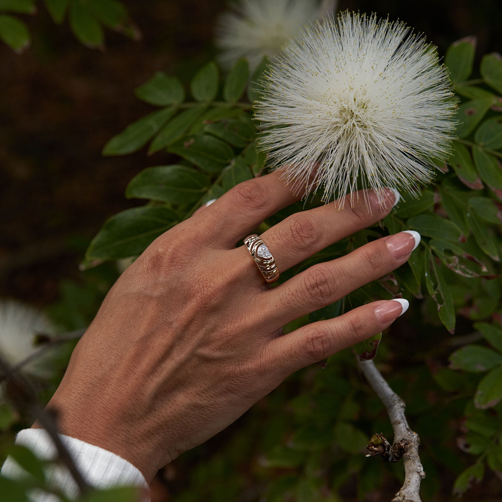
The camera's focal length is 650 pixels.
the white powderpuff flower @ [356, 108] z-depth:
256 millimetres.
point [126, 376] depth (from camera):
263 millimetres.
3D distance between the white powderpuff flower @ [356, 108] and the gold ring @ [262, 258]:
70 millimetres.
